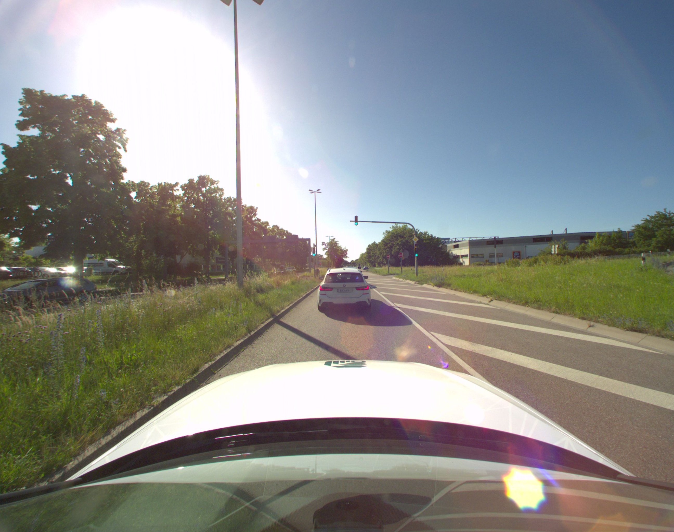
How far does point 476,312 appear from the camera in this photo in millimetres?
8022

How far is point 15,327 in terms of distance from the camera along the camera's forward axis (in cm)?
346

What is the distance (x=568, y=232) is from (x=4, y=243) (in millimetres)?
94921

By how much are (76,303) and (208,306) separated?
275 cm

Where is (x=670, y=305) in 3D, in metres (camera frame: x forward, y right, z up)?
(6.04, 7.88, -0.96)

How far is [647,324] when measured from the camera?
527 centimetres

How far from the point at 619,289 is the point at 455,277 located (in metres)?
8.77

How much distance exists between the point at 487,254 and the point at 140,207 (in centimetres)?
7937

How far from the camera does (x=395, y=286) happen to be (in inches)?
718

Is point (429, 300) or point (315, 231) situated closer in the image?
point (429, 300)

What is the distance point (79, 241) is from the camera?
21.5m

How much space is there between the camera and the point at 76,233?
2107 centimetres

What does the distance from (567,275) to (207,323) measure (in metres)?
15.7

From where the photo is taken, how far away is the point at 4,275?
23088 millimetres

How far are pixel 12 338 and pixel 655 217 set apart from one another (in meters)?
79.0

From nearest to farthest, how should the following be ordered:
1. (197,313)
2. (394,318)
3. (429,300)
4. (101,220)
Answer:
(197,313) < (394,318) < (429,300) < (101,220)

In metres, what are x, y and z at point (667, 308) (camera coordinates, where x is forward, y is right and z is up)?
(5.70, 7.36, -0.98)

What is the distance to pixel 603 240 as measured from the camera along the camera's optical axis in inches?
2013

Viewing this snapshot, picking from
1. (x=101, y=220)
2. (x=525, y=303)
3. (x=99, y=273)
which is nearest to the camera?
(x=525, y=303)

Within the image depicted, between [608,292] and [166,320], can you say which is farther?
[608,292]

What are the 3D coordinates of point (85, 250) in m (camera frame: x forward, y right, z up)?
(22.18, -22.51, 1.24)

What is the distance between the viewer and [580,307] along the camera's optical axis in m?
6.76

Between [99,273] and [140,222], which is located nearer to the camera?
[140,222]
